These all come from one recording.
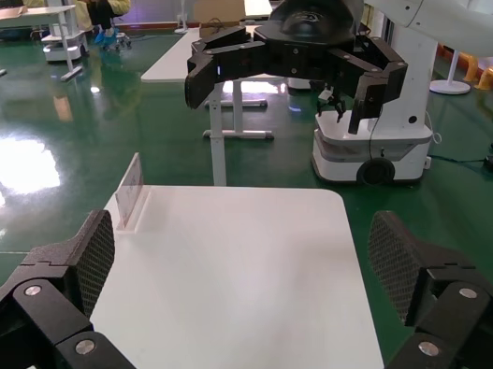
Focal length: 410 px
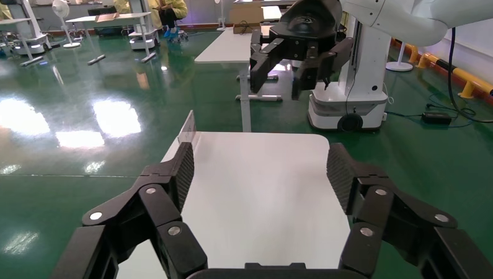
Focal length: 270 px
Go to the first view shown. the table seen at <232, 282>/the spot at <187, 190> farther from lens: spot at <187, 190>
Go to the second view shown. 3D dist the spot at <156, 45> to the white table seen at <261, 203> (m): 4.50
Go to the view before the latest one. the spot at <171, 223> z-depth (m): 0.86
